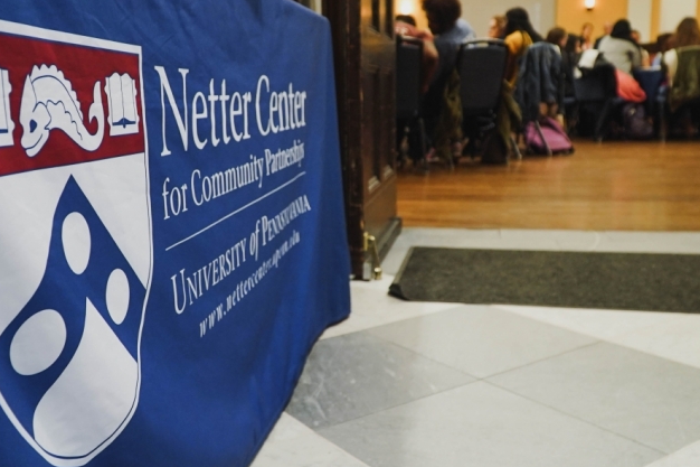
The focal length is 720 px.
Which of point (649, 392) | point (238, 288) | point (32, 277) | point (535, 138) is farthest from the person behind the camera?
point (535, 138)

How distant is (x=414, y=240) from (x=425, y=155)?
224 centimetres

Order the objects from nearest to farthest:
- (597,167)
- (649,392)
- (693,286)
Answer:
1. (649,392)
2. (693,286)
3. (597,167)

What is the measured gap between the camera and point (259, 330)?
121 centimetres

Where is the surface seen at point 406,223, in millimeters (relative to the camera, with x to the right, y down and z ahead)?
(234, -43, 3018)

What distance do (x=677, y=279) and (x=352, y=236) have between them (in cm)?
95

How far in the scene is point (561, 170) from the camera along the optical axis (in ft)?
15.4

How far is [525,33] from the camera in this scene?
5008 millimetres

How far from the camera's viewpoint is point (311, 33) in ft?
5.25

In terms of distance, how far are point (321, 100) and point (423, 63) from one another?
2.96 metres

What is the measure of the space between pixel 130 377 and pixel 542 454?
678 millimetres

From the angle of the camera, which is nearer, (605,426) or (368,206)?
(605,426)

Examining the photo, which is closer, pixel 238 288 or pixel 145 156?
pixel 145 156

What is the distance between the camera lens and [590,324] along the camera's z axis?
1.77m

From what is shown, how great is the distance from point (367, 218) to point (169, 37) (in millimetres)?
1411

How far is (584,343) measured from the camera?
5.39ft

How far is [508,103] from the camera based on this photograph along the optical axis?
504cm

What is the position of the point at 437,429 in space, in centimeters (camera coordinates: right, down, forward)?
(14, 32, 121)

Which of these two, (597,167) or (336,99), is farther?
(597,167)

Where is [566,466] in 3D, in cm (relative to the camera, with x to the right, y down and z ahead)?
(32, 34, 109)

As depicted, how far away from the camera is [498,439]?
1176 mm

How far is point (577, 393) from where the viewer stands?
137 cm

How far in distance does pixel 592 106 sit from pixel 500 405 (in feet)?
21.5
